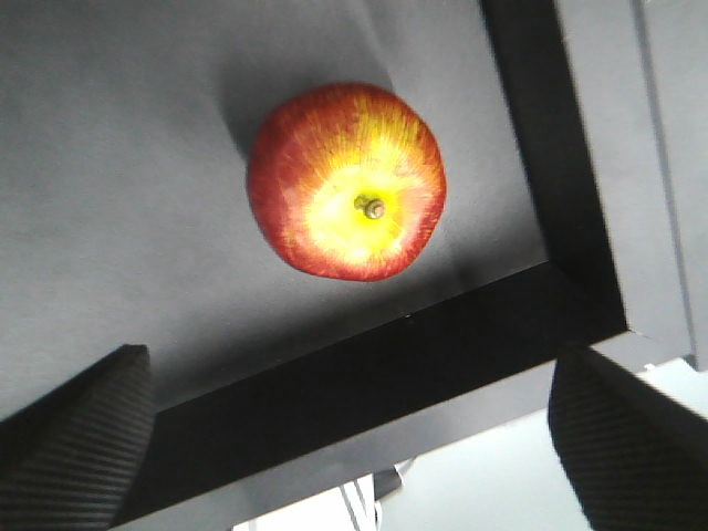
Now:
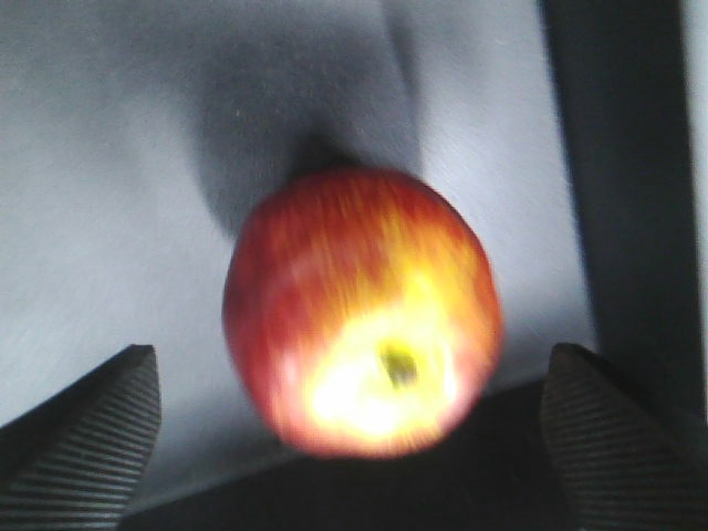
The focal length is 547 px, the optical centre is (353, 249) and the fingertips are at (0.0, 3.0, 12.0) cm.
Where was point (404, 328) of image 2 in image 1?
[372, 171]
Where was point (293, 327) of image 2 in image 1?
[296, 173]
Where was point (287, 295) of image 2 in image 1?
[291, 152]
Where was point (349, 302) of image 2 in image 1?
[333, 152]
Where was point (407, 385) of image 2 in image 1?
[378, 216]
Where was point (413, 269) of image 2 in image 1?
[377, 131]
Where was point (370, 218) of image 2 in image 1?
[346, 99]
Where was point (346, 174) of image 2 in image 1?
[332, 84]
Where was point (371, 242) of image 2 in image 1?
[347, 114]
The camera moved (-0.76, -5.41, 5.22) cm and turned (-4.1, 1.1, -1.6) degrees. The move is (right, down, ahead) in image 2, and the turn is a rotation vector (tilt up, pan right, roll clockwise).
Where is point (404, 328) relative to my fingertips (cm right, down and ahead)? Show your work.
Match in image 1: (372, 171)
Lens distortion: small
Corrected for the turn = (372, 171) rotated by (4.1, -1.1, 1.6) degrees = (364, 131)
Parallax in y = 131 − 328 = -197 px
Pixels from centre = 131 − 249 = -118 px
Depth = (focal length × move down − pixels from centre × move ahead) ÷ parallax = (547 × (-5.41) − (-118) × 5.22) ÷ (-197) = (-2959.27 − (-615.96)) ÷ (-197) = -2343.31 ÷ (-197) = 11.9 cm
Right of the camera = (x − centre x) × depth ÷ focal length = (404 − 353) × 11.9 ÷ 547 = 1.1 cm
Down from the camera = (y − centre y) × depth ÷ focal length = (328 − 249) × 11.9 ÷ 547 = 1.7 cm
From the fingertips = (right, down, depth) − fingertips = (1.1, 1.7, 11.9) − (0.0, 3.0, 12.0) = (1.1, -1.3, -0.1) cm
If I closed now, would that point be between the fingertips? maybe
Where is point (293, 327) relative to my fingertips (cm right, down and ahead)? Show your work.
Match in image 1: (296, 173)
Lens distortion: small
Corrected for the turn = (296, 173) rotated by (4.1, -1.1, 1.6) degrees = (287, 131)
Parallax in y = 131 − 327 = -196 px
Pixels from centre = 131 − 249 = -118 px
Depth = (focal length × move down − pixels from centre × move ahead) ÷ parallax = (547 × (-5.41) − (-118) × 5.22) ÷ (-196) = (-2959.27 − (-615.96)) ÷ (-196) = -2343.31 ÷ (-196) = 12.0 cm
Right of the camera = (x − centre x) × depth ÷ focal length = (293 − 353) × 12.0 ÷ 547 = -1.3 cm
Down from the camera = (y − centre y) × depth ÷ focal length = (327 − 249) × 12.0 ÷ 547 = 1.7 cm
From the fingertips = (right, down, depth) − fingertips = (-1.3, 1.7, 12.0) − (0.0, 3.0, 12.0) = (-1.3, -1.3, 0.0) cm
If I closed now, would that point be between the fingertips? maybe
